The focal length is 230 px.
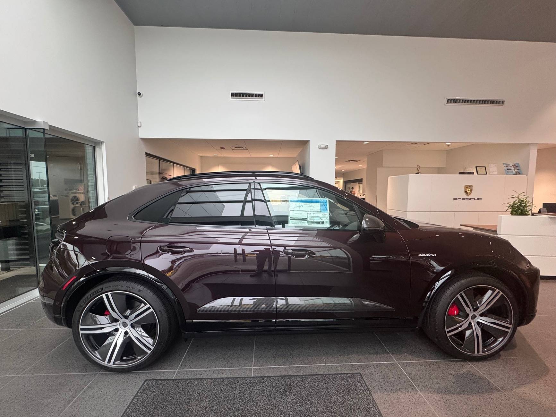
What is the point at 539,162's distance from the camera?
701 cm

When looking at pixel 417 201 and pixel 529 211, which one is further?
pixel 417 201

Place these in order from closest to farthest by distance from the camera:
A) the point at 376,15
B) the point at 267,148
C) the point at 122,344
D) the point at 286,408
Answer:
the point at 286,408
the point at 122,344
the point at 376,15
the point at 267,148

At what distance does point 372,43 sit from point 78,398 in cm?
728

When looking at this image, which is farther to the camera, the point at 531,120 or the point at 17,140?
the point at 531,120

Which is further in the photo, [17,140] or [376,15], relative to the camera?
[376,15]

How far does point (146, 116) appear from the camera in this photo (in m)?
5.18

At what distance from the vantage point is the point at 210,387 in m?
1.53

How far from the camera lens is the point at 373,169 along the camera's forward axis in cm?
898

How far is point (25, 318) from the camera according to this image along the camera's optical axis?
245 cm

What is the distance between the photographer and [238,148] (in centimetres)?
766

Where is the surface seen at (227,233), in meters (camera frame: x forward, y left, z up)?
(1.63, 0.36, -0.18)

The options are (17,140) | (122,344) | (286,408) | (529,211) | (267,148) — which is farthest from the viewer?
(267,148)

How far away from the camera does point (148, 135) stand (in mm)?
5242

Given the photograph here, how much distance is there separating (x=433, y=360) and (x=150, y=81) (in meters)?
6.69

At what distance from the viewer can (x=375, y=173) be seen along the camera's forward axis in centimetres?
874

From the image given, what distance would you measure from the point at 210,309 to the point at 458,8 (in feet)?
22.9

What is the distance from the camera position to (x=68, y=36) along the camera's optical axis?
11.1 feet

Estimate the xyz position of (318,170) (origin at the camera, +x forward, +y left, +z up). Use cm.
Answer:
(552, -98, 93)

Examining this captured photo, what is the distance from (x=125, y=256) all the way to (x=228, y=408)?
1178 millimetres

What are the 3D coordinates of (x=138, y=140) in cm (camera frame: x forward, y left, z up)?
(524, 321, 158)

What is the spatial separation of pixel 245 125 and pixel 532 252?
5.62m

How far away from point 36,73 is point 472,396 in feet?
17.7
